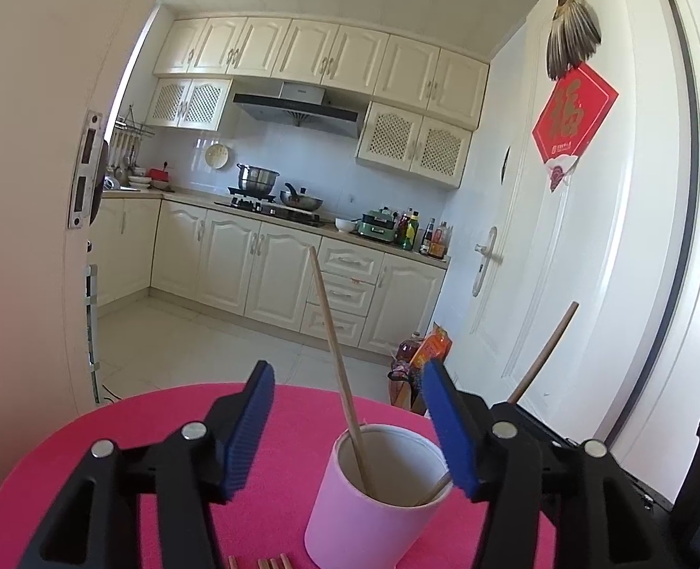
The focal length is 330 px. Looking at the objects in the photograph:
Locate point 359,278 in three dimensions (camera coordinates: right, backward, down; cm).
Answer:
(6.0, -204.8, -3.8)

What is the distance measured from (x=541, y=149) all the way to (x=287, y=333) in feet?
6.098

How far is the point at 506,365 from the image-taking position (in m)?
0.737

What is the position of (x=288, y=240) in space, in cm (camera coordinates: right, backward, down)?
(-38.5, -203.2, -27.6)

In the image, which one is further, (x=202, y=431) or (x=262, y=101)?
(x=262, y=101)

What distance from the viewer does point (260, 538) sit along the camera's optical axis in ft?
0.613

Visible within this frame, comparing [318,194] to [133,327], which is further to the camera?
[318,194]

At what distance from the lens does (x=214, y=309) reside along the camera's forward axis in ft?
7.164

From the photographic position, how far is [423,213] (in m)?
2.385

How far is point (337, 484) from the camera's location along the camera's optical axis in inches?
6.29

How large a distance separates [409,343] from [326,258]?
730 mm

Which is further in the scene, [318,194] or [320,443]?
[318,194]

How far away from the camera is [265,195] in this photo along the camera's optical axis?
222.7 cm

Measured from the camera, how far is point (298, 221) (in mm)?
2149

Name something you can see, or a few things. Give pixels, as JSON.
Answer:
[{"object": "pink table", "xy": [73, 457]}]

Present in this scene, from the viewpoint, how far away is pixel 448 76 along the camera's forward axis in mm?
1861

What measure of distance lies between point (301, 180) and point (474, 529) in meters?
2.449

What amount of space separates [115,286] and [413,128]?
89.09 inches
